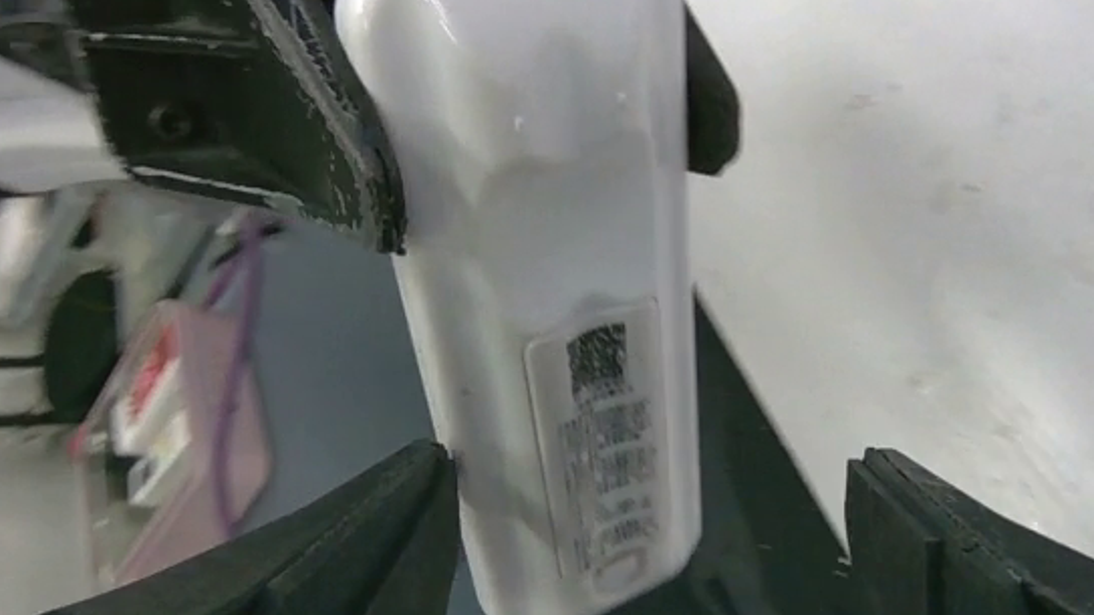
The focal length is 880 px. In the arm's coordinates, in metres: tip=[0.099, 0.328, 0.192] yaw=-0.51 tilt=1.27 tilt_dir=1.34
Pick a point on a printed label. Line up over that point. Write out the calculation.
Printed label: at (595, 372)
Going straight down, the gripper lands at: (1040, 532)
Gap right in the image ≈ -0.001 m
Gap up in the image ≈ 0.013 m
Image right, in the arm's axes = (cos(yaw), sin(yaw)) = (cos(-0.51), sin(-0.51)) = (0.873, -0.488)
Image up, in the arm's axes = (-sin(yaw), cos(yaw)) = (0.488, 0.873)
Move = gap right × image right + gap up × image up = -0.001 × (0.873, -0.488) + 0.013 × (0.488, 0.873) = (0.005, 0.012) m
New position = tip + move = (0.099, 0.328) + (0.005, 0.012) = (0.104, 0.340) m
Distance to move = √(0.005² + 0.012²) = 0.013 m
Lined up already (within 0.02 m)? 0.013 < 0.02, so yes
